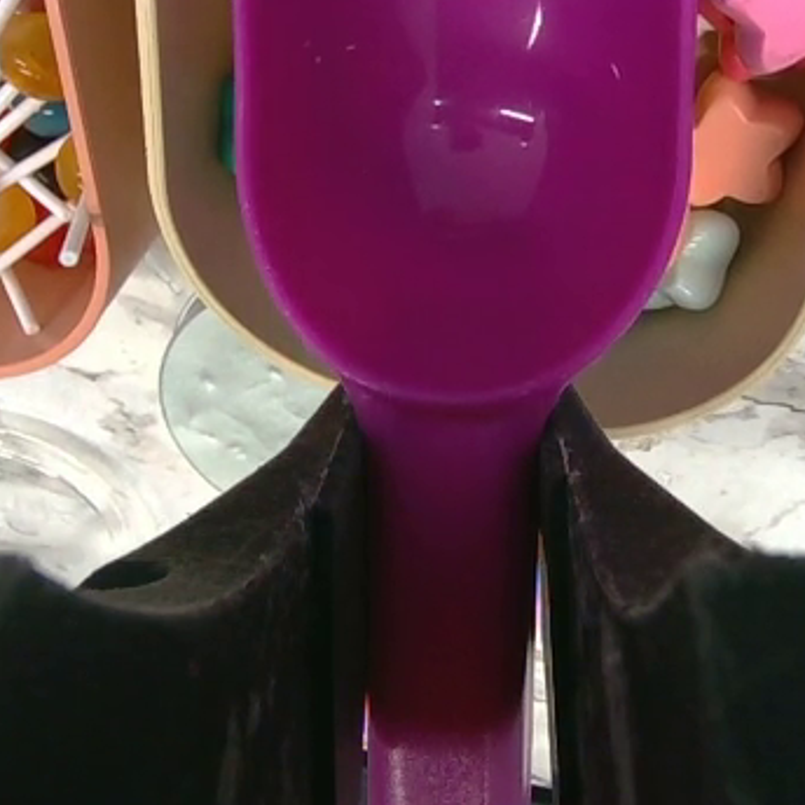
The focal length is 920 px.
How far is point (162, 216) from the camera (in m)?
0.139
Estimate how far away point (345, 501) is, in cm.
9.6
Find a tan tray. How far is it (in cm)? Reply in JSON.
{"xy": [176, 59], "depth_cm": 12.9}
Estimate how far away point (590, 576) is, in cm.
6.9
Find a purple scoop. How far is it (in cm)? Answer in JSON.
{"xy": [455, 129], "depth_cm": 13.4}
